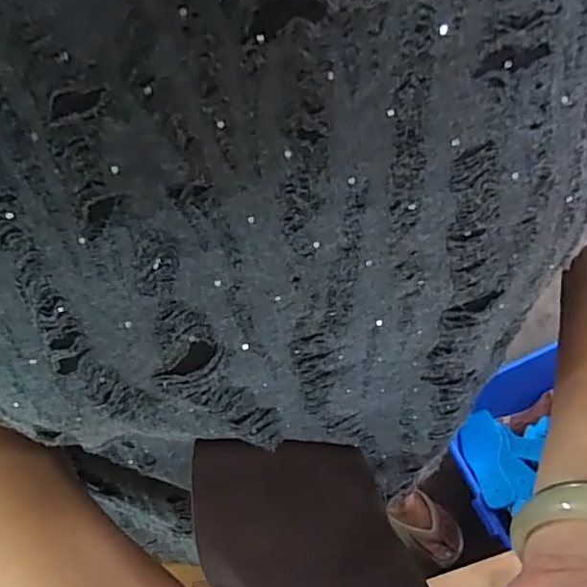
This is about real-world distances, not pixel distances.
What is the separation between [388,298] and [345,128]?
0.177 ft

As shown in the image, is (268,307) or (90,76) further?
(268,307)

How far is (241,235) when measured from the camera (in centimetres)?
17.8

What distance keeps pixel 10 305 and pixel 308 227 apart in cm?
8.5

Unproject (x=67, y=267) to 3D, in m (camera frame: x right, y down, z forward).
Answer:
(-0.061, -0.005, 0.165)

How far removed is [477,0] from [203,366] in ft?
0.378

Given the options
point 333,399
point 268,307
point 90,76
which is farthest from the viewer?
point 333,399

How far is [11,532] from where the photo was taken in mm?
232

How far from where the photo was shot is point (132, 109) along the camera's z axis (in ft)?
0.522

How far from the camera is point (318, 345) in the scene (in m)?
0.206

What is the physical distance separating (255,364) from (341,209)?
0.190 ft

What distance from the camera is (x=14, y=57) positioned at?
5.94 inches

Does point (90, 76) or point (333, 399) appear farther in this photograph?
point (333, 399)

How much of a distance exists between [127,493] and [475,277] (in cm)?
24.1

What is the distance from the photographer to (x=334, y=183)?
0.582 ft

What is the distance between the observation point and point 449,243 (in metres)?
0.189

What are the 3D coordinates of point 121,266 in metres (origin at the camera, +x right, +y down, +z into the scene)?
(-0.048, -0.006, 0.169)

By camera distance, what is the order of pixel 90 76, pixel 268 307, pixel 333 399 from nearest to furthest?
pixel 90 76 → pixel 268 307 → pixel 333 399

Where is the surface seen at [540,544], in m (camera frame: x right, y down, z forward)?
(0.094, 0.095, 0.212)

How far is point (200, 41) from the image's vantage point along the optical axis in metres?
0.158

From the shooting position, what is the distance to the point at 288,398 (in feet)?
0.744

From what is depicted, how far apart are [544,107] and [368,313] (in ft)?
0.236

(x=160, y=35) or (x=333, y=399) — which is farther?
(x=333, y=399)
